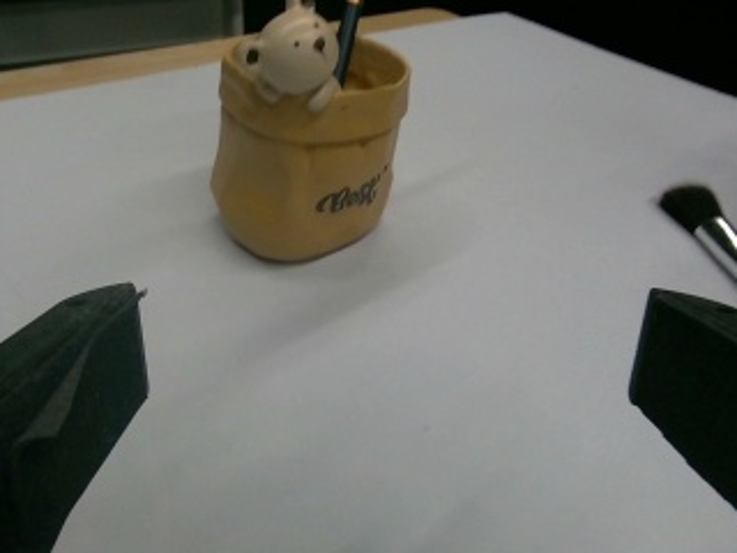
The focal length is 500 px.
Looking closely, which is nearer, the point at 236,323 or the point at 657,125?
the point at 236,323

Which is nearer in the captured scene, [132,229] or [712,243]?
[132,229]

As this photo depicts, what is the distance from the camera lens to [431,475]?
0.160 metres

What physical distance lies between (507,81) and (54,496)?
17.53 inches

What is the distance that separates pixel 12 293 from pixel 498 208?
0.236 metres

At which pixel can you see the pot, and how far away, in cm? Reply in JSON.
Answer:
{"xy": [309, 162], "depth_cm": 19.0}

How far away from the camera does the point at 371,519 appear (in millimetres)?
147

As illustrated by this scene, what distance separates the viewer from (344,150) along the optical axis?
0.193 metres

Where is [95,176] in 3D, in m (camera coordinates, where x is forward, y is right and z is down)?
(0.253, -0.143, -0.053)

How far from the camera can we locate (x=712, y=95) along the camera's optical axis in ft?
1.526

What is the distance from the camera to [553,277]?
0.801 ft

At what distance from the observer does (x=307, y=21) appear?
159mm

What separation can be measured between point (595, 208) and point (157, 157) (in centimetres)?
25.1

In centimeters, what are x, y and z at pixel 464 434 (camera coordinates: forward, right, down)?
(17.3, 3.2, 5.4)

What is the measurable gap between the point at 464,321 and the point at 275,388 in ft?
0.280

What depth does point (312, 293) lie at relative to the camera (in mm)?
212

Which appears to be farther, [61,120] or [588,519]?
[61,120]

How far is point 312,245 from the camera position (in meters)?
0.216
